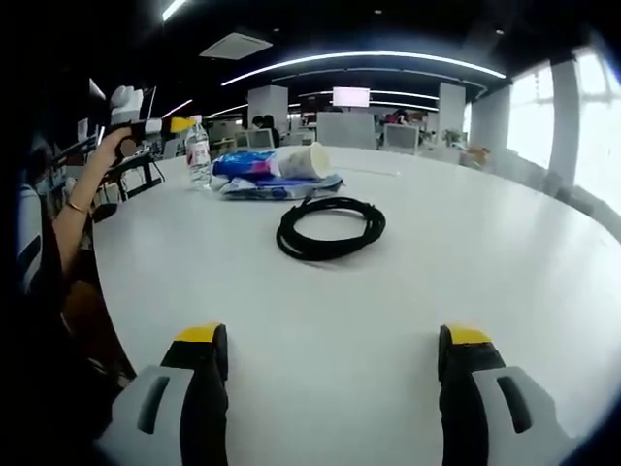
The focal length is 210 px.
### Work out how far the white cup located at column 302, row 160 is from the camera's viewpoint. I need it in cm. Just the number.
36.1

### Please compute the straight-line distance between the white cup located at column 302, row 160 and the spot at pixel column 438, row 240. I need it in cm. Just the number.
26.9

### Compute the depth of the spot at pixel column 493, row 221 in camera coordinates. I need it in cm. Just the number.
27.8

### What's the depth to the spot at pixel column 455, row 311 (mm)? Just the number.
132

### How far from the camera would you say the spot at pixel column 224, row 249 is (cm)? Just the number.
20.7

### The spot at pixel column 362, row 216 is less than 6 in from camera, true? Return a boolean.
False

